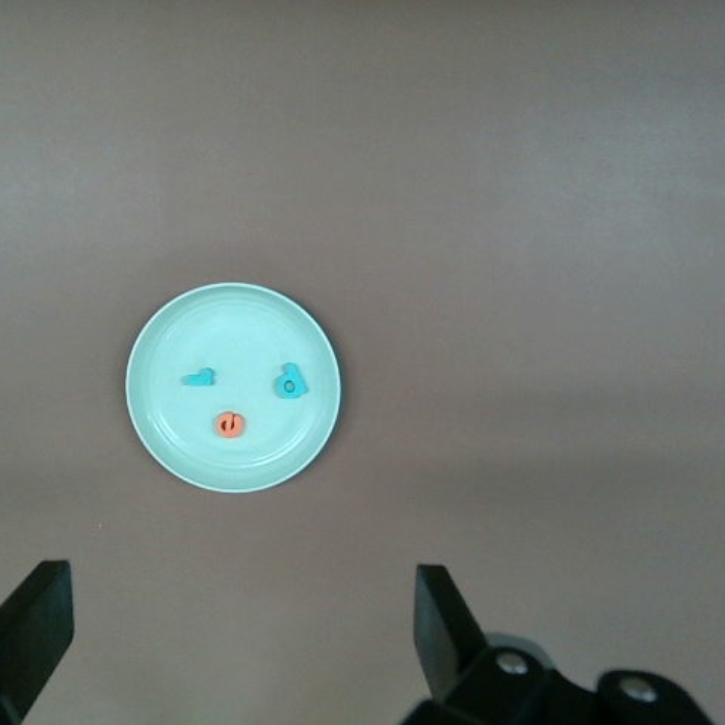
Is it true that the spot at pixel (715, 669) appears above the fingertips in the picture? No.
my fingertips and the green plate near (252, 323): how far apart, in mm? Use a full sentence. The separation between the fingertips and the green plate near (252, 323) measures 397mm.
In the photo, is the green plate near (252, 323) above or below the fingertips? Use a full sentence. In the photo, the green plate near (252, 323) is above the fingertips.
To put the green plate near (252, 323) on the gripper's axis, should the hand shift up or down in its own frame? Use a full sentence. To aim directly at the green plate near (252, 323), the end effector must shift, in its own frame, up.
